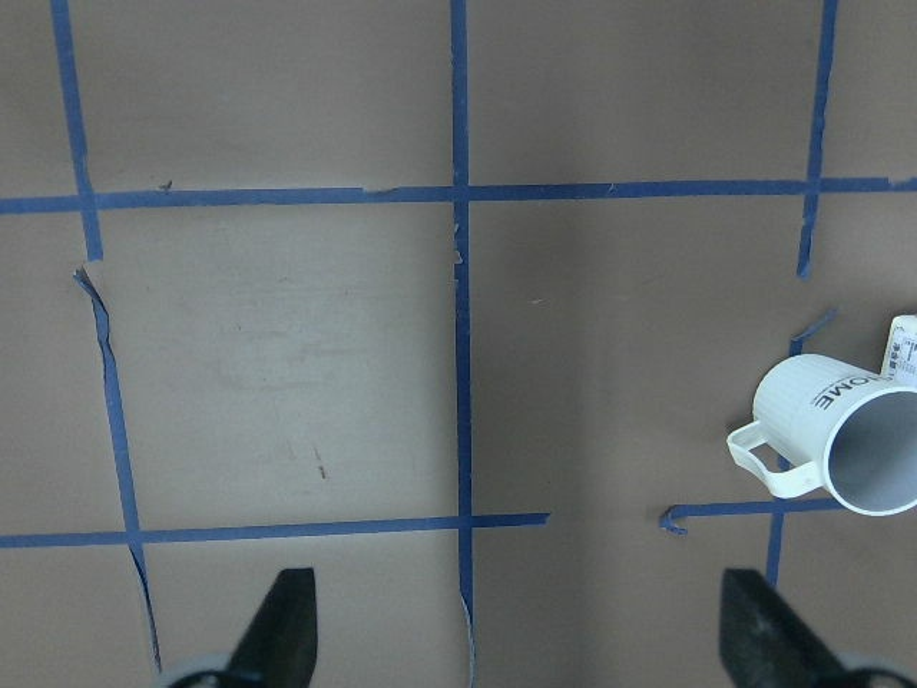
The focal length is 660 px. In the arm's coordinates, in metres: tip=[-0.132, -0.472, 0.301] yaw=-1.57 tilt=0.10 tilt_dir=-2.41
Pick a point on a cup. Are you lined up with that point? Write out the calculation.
Cup: at (838, 419)
Spot straight below the gripper: (453, 347)
Error right in the image ≈ 0.222 m
Error up in the image ≈ -0.033 m
Image right, in the arm's axes = (cos(yaw), sin(yaw)) = (cos(-1.57), sin(-1.57)) = (0.001, -1.000)
Image up, in the arm's axes = (-sin(yaw), cos(yaw)) = (1.000, 0.001)
Move = error right * image right + error up * image up = 0.222 * (0.001, -1.000) + (-0.033) * (1.000, 0.001) = (-0.033, -0.222) m
New position = tip + move = (-0.132, -0.472) + (-0.033, -0.222) = (-0.165, -0.694) m
Length of the move = sqrt((-0.033)^2 + (-0.222)^2) = 0.224 m
Lined up (within 0.02 m)? 0.224 >= 0.02, so no
